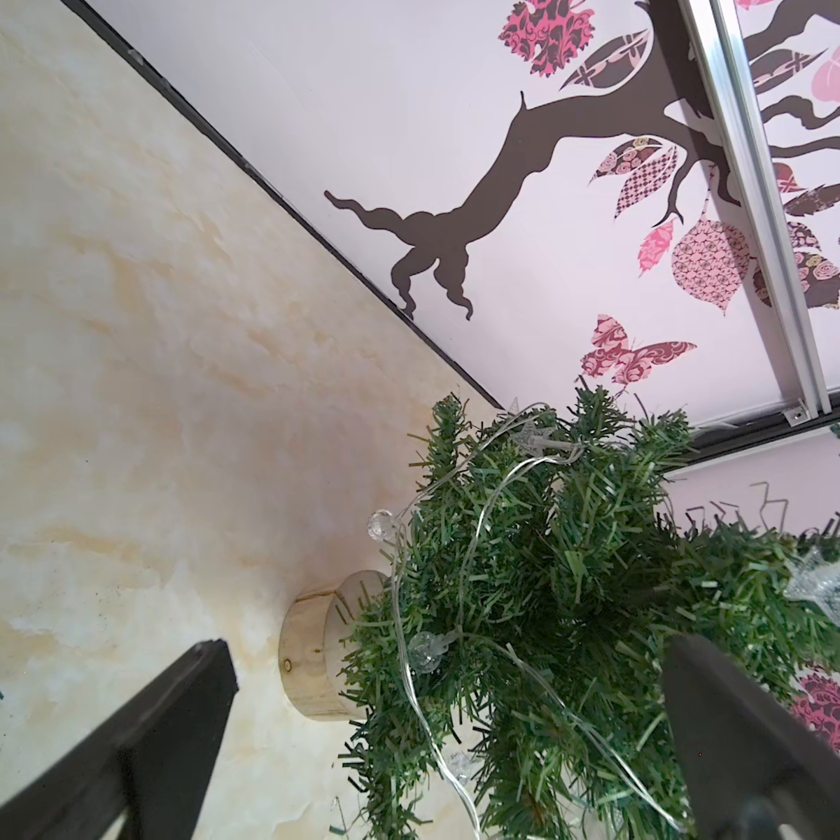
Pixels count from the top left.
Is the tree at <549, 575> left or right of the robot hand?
right
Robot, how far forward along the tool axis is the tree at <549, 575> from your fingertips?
around 10.0 cm
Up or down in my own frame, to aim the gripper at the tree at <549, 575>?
down
